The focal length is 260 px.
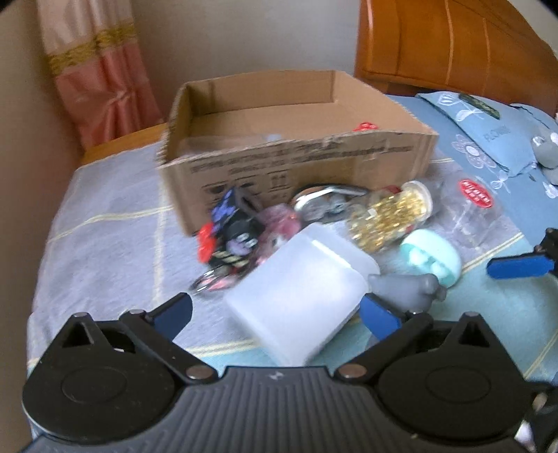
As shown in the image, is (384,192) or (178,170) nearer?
(178,170)

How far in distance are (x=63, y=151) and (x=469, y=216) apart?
2.707ft

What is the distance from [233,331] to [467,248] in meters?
0.234

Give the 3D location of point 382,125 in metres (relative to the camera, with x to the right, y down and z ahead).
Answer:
(0.134, -0.138, 0.291)

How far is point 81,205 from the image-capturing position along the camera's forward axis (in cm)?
25.3

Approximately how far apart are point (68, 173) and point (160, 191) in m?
0.493

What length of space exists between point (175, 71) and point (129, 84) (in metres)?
0.289

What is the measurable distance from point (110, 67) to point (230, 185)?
0.537m

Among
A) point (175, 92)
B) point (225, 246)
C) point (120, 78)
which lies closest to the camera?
point (225, 246)

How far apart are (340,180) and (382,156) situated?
4.4 centimetres

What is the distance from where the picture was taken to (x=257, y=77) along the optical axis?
34.8 cm

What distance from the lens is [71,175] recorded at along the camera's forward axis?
20.54 inches

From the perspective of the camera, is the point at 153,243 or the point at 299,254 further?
the point at 153,243

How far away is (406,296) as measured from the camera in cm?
12.5

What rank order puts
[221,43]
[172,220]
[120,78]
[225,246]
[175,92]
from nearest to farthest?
1. [225,246]
2. [172,220]
3. [120,78]
4. [221,43]
5. [175,92]

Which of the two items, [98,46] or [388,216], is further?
[98,46]

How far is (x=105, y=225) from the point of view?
9.04 inches

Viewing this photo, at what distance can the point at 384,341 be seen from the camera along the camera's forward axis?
0.072 m

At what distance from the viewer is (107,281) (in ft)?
0.624

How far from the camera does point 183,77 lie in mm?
747

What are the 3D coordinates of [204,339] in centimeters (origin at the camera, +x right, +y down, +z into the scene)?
(-5.0, 7.3, 16.5)

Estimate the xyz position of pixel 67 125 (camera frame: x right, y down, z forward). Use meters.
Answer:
(-0.552, -0.285, 0.474)

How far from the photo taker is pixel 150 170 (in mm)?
289
